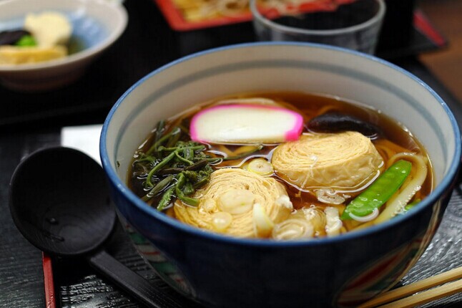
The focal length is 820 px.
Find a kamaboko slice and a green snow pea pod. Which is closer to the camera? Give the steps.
Kamaboko slice: at (245, 124), depth ≈ 42.9 cm
Green snow pea pod: at (378, 190), depth ≈ 37.9 cm
Depths: 37.9 < 42.9
Closer: green snow pea pod
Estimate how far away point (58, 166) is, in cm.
41.8
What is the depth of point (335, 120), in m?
0.419
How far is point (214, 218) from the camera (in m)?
0.357
